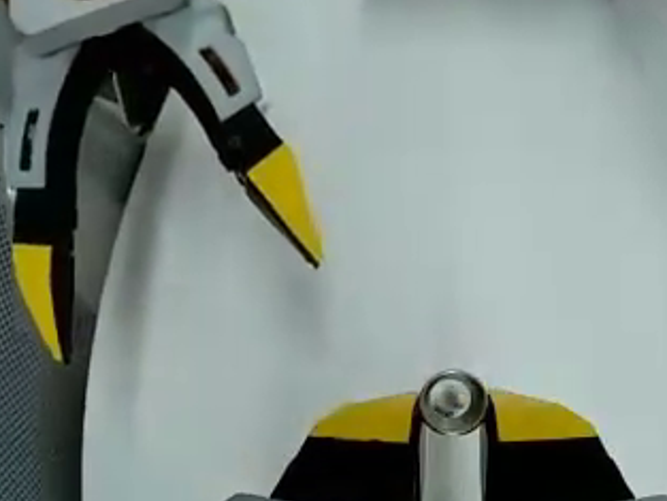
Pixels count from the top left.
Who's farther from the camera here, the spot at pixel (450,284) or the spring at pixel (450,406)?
Ranking the spot at pixel (450,284) and the spring at pixel (450,406) by depth, the farther comes out as the spot at pixel (450,284).
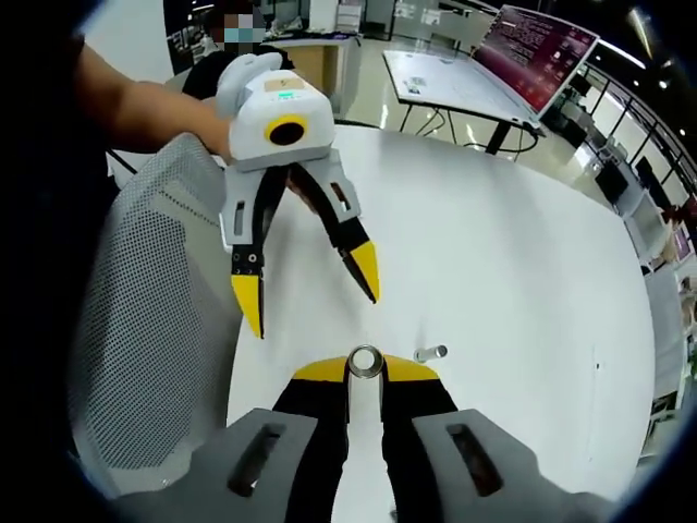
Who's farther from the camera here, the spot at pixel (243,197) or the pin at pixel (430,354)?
Ranking the spot at pixel (243,197) and the pin at pixel (430,354) by depth, the farther comes out as the pin at pixel (430,354).
